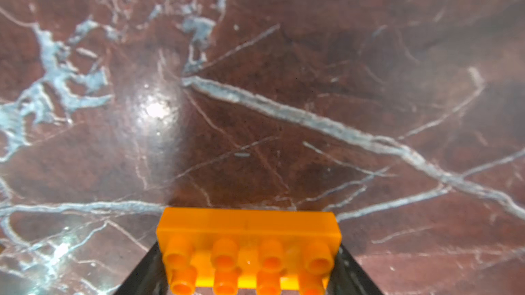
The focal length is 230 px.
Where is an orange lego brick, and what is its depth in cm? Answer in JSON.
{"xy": [227, 250], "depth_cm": 8.0}
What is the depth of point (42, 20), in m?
0.061
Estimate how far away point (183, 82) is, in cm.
6.6
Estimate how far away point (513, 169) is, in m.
0.075
